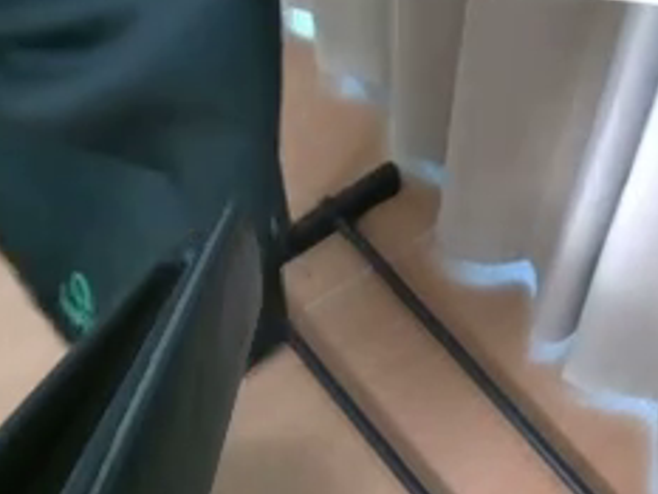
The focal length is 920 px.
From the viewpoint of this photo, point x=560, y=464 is one hundred nineteen centimetres away.
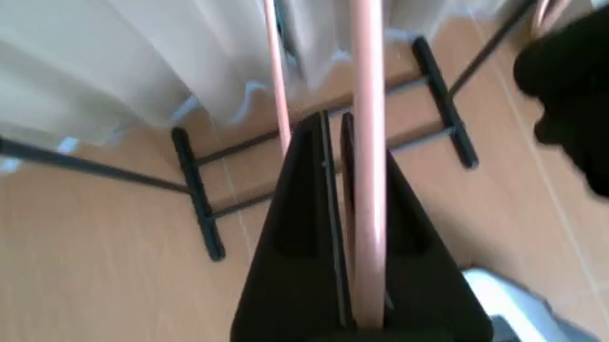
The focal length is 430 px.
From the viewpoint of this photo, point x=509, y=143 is one hundred twenty centimetres away.
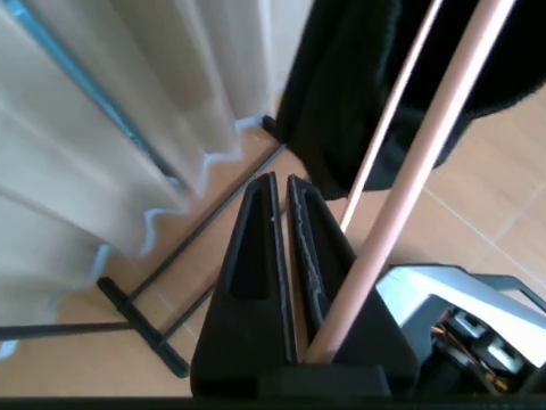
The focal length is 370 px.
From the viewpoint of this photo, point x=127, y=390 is one hundred ten centimetres away.
